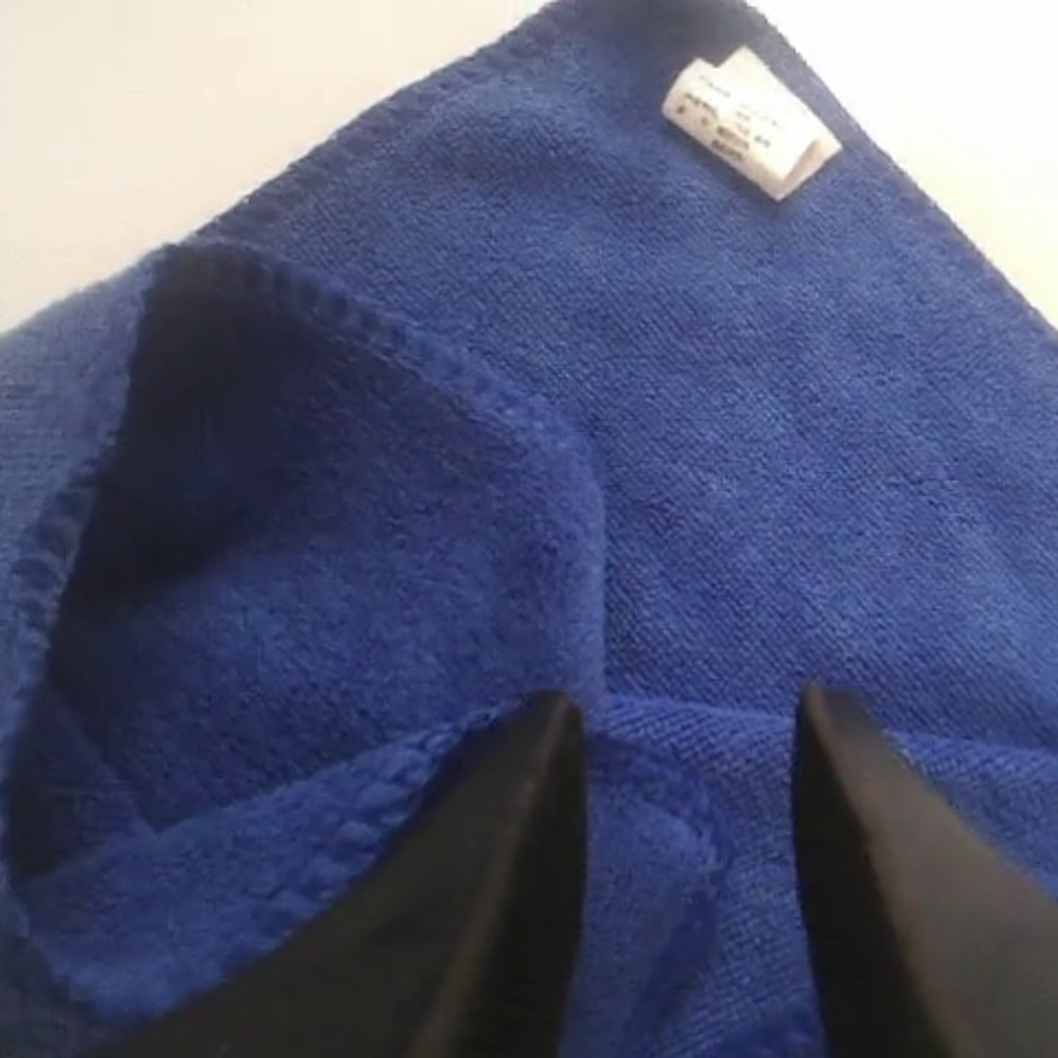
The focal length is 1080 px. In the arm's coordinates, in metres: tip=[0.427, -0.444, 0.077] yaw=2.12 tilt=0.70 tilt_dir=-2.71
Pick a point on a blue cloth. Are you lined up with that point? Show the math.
Blue cloth: pixel (508, 406)
Going straight down, the gripper lands at: (667, 783)
Offset right in the image ~ -0.023 m
Offset up in the image ~ 0.050 m
Image right, in the arm's axes = (cos(yaw), sin(yaw)) = (cos(2.12), sin(2.12)) = (-0.522, 0.853)
Image up, in the arm's axes = (-sin(yaw), cos(yaw)) = (-0.853, -0.522)
Move = offset right * image right + offset up * image up = -0.023 * (-0.522, 0.853) + 0.050 * (-0.853, -0.522) = (-0.031, -0.046) m
Target = tip + move = (0.427, -0.444) + (-0.031, -0.046) = (0.396, -0.490) m
Length of the move = sqrt((-0.031)**2 + (-0.046)**2) = 0.055 m
Lined up (within 0.02 m)? 0.055 >= 0.02, so no
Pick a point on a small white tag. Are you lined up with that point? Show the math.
Small white tag: pixel (732, 109)
Going straight down, the gripper lands at: (667, 783)
Offset right in the image ~ 0.011 m
Offset up in the image ~ 0.113 m
Image right, in the arm's axes = (cos(yaw), sin(yaw)) = (cos(2.12), sin(2.12)) = (-0.522, 0.853)
Image up, in the arm's axes = (-sin(yaw), cos(yaw)) = (-0.853, -0.522)
Move = offset right * image right + offset up * image up = 0.011 * (-0.522, 0.853) + 0.113 * (-0.853, -0.522) = (-0.102, -0.050) m
Target = tip + move = (0.427, -0.444) + (-0.102, -0.050) = (0.325, -0.494) m
Length of the move = sqrt((-0.102)**2 + (-0.050)**2) = 0.114 m
Lined up (within 0.02 m)? 0.114 >= 0.02, so no
